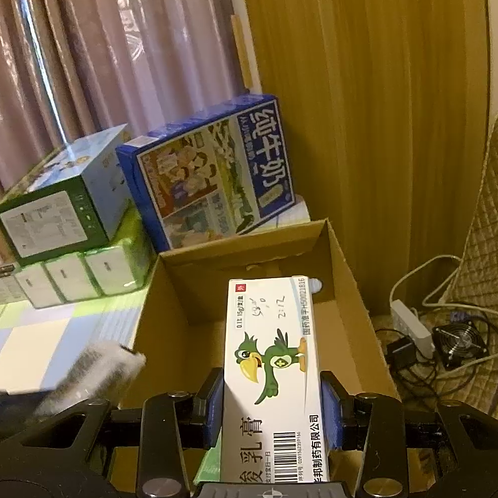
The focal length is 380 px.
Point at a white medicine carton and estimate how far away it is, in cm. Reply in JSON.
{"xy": [273, 441], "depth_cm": 12.1}
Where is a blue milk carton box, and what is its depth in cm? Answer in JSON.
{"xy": [209, 175], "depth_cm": 59.8}
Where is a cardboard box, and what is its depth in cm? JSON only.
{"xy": [69, 204], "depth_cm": 51.9}
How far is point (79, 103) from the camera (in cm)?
127.7
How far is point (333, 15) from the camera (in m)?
0.559
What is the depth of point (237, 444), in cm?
12.1
